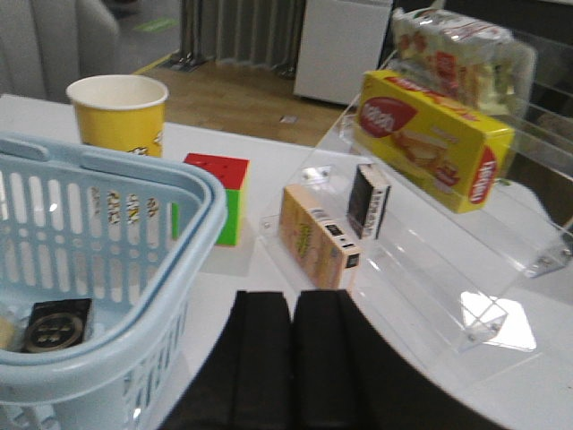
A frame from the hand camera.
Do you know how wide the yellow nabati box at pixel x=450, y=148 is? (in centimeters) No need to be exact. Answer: It's about 9 centimeters across.
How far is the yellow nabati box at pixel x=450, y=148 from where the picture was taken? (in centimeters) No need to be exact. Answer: 44 centimeters or so.
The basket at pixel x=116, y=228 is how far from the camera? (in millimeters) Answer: Its depth is about 427 millimeters.
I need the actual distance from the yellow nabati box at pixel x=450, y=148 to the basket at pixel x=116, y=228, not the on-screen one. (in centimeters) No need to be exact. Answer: approx 34 centimeters
